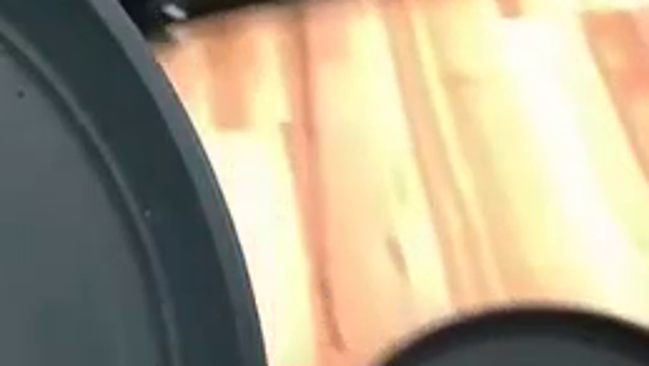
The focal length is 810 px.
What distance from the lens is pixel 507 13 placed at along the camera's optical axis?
546 mm

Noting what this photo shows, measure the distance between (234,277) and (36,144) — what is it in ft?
0.132

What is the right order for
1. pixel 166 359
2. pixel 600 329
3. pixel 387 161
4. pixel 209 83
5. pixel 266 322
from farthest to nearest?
pixel 209 83 → pixel 387 161 → pixel 266 322 → pixel 600 329 → pixel 166 359

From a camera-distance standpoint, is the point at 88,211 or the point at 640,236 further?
the point at 640,236

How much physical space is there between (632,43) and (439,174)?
0.144 m

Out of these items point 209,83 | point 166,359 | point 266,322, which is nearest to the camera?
point 166,359

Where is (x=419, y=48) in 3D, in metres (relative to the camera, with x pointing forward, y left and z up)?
(0.535, -0.056, 0.082)

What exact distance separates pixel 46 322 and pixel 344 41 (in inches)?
17.34

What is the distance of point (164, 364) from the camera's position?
0.392ft

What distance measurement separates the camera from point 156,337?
0.394ft

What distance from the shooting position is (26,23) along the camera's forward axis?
0.392 ft

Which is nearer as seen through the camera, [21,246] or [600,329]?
[21,246]

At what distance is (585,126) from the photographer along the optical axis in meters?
0.490

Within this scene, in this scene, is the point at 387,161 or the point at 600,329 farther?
the point at 387,161

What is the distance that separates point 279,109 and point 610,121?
188 millimetres

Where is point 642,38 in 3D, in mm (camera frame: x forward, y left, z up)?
(525, -183, 82)

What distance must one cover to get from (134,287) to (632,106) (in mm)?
428

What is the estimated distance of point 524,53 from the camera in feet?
1.723

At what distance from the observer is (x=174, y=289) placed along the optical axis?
4.68 inches

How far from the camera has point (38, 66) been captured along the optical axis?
0.121 meters

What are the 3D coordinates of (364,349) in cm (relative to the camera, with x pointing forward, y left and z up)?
(41.7, -1.9, -8.5)

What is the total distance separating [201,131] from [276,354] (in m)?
0.162

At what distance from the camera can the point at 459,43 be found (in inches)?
21.07
